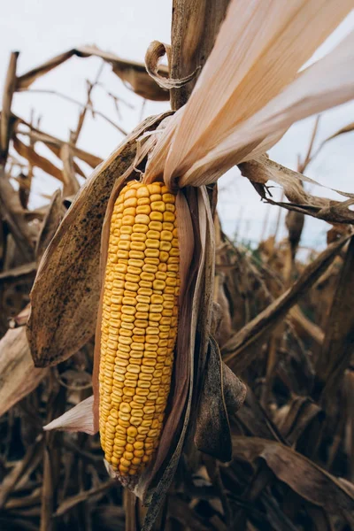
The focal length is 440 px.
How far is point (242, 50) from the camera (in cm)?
18.2
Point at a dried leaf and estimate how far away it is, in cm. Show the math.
Position in the image: (76, 265)
Opposite edges: (41, 365), (150, 118)
Size in pixels = sqrt((150 - 41)^2 + (365 - 118)^2) = 270 px
Real size: about 16.9 cm
Depth = focal length * real size / size in pixels = 440 * 16.9 / 270 = 27.5 cm
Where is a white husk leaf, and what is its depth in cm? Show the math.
Position in the image: (76, 419)
Opposite edges: (45, 430), (92, 412)
Size in pixels = sqrt((92 - 45)^2 + (430 - 412)^2) = 50 px
Real size: about 3.0 cm
Depth = focal length * real size / size in pixels = 440 * 3.0 / 50 = 26.4 cm
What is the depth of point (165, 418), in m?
0.241
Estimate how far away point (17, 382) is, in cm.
30.8
